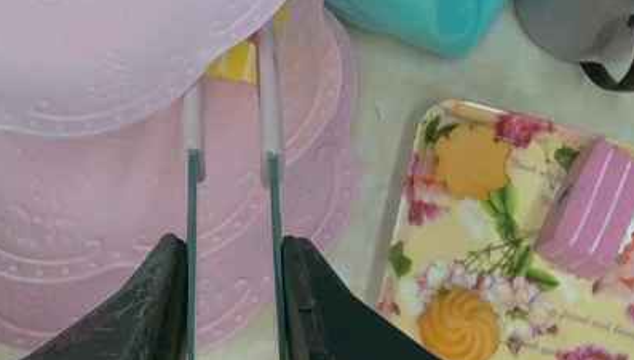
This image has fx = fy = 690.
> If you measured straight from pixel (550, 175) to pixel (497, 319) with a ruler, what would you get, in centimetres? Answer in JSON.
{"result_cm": 8.9}
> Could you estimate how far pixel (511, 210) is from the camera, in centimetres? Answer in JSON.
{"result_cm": 39.3}
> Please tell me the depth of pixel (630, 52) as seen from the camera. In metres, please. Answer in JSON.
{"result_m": 0.371}
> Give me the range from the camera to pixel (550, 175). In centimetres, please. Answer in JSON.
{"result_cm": 40.2}
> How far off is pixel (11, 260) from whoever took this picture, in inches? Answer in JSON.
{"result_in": 9.8}
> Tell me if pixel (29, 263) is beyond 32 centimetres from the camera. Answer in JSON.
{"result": false}
